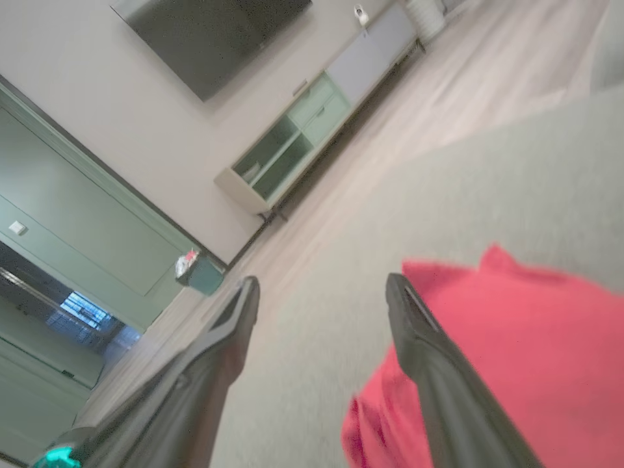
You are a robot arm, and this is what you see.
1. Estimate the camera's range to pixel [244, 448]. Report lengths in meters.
0.294 meters
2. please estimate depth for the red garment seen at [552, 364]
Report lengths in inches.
5.4 inches
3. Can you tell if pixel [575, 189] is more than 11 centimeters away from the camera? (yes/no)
yes
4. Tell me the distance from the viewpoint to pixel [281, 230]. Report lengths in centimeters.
236.1 centimeters
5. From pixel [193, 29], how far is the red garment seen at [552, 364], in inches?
104.9 inches
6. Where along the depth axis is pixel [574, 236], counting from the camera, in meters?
0.179 meters
